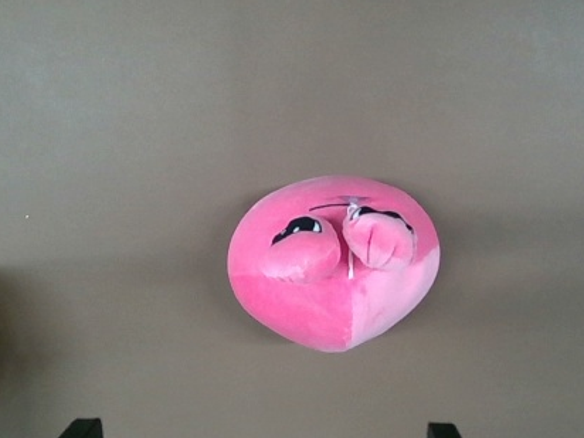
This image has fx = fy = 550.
Input: At what distance from the camera does the spot at pixel 114,288 appear? Give it in m. Digits only.
Output: 0.579
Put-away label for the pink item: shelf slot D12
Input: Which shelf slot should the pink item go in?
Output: Slot D12
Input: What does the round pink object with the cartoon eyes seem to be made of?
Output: Soft plush fabric
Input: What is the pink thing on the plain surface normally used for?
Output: It is normally used for cuddling or playing with.
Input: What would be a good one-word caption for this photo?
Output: Plushie
